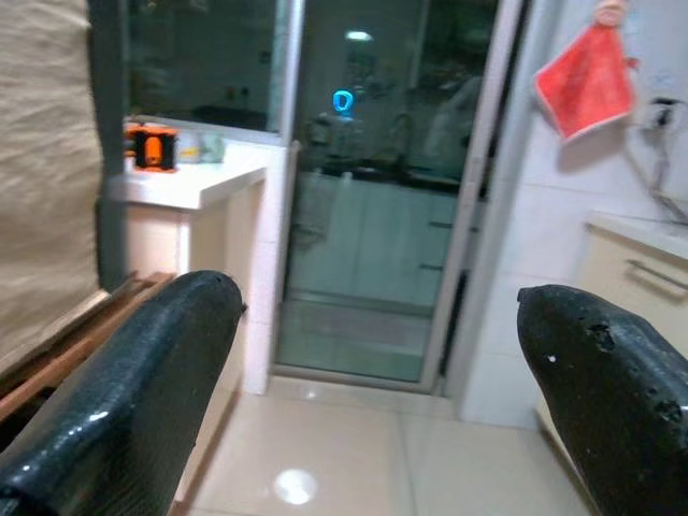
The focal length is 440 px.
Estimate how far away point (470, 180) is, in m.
1.28
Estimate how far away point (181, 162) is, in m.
0.99
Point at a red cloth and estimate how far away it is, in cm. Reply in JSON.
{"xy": [586, 86], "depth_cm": 103.5}
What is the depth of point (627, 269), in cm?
103.1
